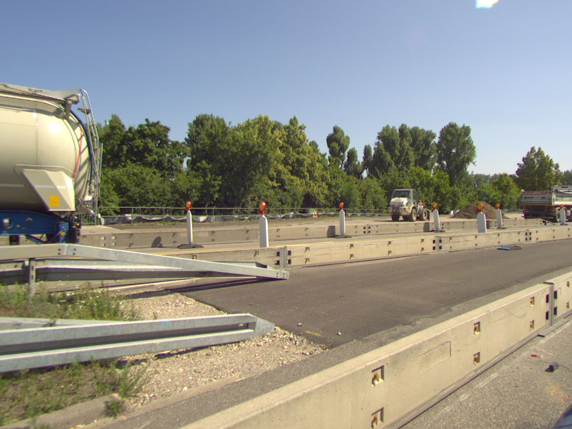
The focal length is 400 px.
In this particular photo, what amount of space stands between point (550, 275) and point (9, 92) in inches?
468

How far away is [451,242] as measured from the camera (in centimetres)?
1321

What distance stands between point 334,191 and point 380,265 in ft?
120

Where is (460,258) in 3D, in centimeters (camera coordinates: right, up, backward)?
(485, -117, -1134)

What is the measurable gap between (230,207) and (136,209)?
34.3 feet

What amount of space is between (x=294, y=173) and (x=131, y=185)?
768 inches

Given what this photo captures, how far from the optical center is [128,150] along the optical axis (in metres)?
34.2

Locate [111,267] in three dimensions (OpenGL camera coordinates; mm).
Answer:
(-2664, -770, -5970)

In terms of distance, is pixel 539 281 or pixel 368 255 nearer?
pixel 539 281

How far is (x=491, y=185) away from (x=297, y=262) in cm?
6791

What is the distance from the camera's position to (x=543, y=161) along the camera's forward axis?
7793cm

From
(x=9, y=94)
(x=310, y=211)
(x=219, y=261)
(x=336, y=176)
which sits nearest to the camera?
(x=219, y=261)

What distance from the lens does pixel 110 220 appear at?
2257 centimetres

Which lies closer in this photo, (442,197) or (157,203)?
(157,203)

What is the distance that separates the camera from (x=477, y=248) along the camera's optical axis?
13902 millimetres

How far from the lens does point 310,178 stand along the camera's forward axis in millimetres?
41806

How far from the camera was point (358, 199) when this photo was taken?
48.5 m

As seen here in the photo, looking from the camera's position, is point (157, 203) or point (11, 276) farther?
point (157, 203)

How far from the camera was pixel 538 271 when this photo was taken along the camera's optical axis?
916 cm

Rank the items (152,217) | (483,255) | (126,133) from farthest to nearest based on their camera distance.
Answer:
(126,133) > (152,217) > (483,255)

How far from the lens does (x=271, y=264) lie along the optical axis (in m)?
9.19

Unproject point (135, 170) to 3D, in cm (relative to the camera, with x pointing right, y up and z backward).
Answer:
(-1004, 282, -2609)

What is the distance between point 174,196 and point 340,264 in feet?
60.0
